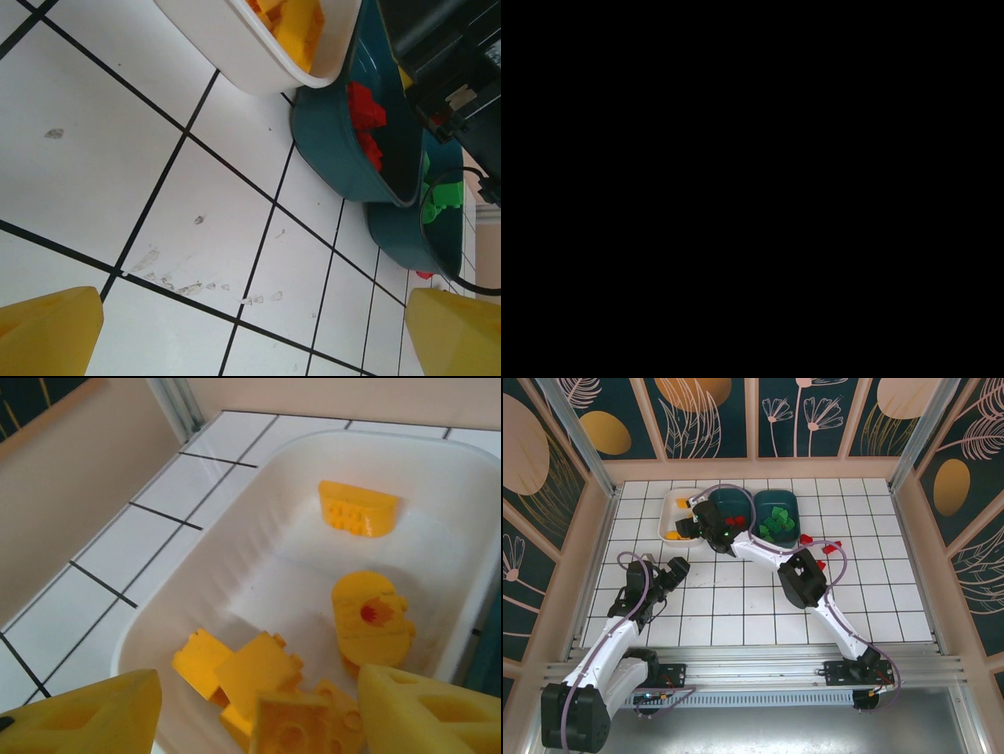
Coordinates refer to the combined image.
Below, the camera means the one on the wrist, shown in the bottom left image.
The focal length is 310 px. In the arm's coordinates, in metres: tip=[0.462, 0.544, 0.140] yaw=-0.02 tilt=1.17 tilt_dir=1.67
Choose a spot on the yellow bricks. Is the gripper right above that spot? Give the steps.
Yellow bricks: pixel (259, 673)
Going straight down, the gripper lands at: (295, 729)
Offset right in the image ≈ -0.019 m
Offset up in the image ≈ 0.031 m
Image right, in the arm's axes = (cos(yaw), sin(yaw)) = (cos(-0.02), sin(-0.02)) = (1.000, -0.020)
Image up, in the arm's axes = (-sin(yaw), cos(yaw)) = (0.020, 1.000)
Move = offset right * image right + offset up * image up = -0.019 * (1.000, -0.020) + 0.031 * (0.020, 1.000) = (-0.018, 0.031) m
New position = tip + move = (0.462, 0.544) + (-0.018, 0.031) = (0.444, 0.575) m
Distance to move = sqrt((-0.018)^2 + 0.031^2) = 0.036 m
Lined up (within 0.02 m)? 0.036 >= 0.02, so no
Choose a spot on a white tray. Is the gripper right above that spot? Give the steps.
White tray: pixel (234, 558)
Going straight down, the gripper lands at: (295, 729)
Offset right in the image ≈ -0.040 m
Offset up in the image ≈ 0.130 m
Image right, in the arm's axes = (cos(yaw), sin(yaw)) = (cos(-0.02), sin(-0.02)) = (1.000, -0.020)
Image up, in the arm's axes = (-sin(yaw), cos(yaw)) = (0.020, 1.000)
Move = offset right * image right + offset up * image up = -0.040 * (1.000, -0.020) + 0.130 * (0.020, 1.000) = (-0.037, 0.131) m
New position = tip + move = (0.462, 0.544) + (-0.037, 0.131) = (0.425, 0.675) m
Distance to move = sqrt((-0.037)^2 + 0.131^2) = 0.136 m
Lined up (within 0.02 m)? 0.136 >= 0.02, so no
